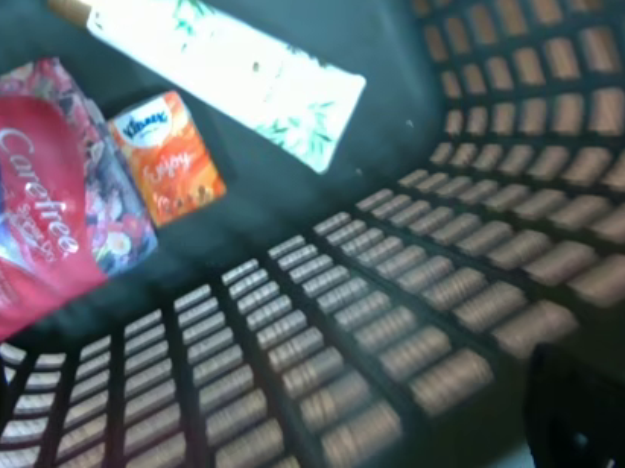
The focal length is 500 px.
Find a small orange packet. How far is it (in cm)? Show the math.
Position in the image: (154, 128)
Opposite edges: (142, 104), (192, 210)
Size in pixels = sqrt((192 - 142)^2 + (210 - 104)^2) = 117 px
True size: about 7.5 cm
Depth = focal length * true size / size in pixels = 500 * 7.5 / 117 = 32.1 cm
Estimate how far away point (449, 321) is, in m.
0.200
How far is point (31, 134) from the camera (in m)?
0.270
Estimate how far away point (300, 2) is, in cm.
35.9
